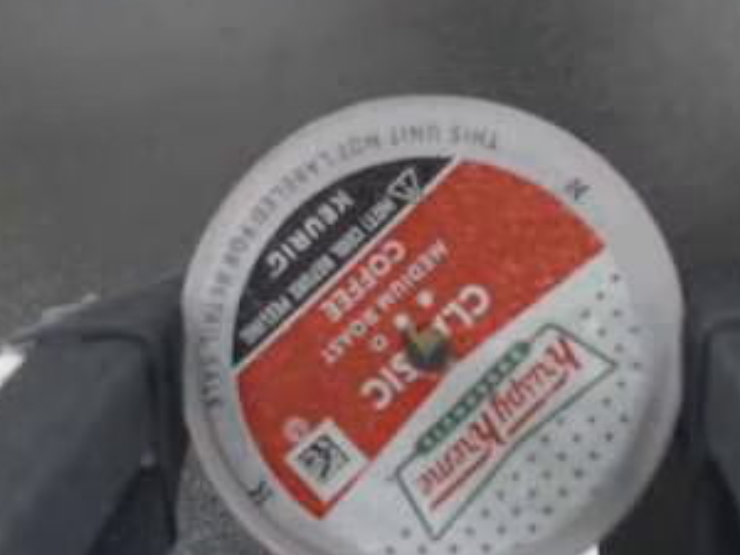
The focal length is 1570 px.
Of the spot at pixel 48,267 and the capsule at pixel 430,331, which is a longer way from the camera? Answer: the spot at pixel 48,267
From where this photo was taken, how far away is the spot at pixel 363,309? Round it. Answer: 0.12 metres
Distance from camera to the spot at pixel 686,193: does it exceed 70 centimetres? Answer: no
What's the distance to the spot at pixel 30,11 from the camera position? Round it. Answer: 0.43 metres
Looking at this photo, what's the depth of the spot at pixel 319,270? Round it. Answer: 0.12 metres
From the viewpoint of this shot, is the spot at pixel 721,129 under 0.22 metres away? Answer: no
